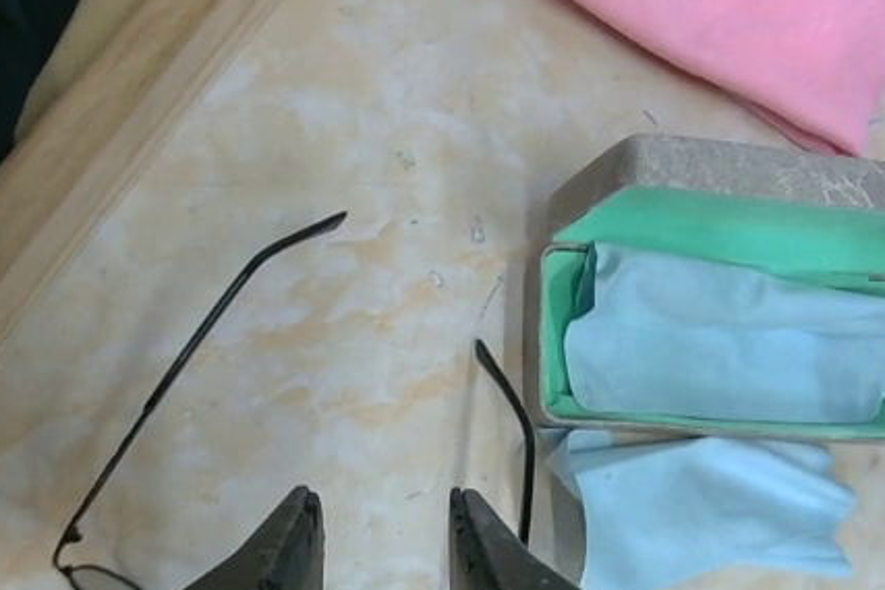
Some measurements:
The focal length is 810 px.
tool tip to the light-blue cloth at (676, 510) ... 0.184 meters
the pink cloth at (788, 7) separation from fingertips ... 0.295 meters
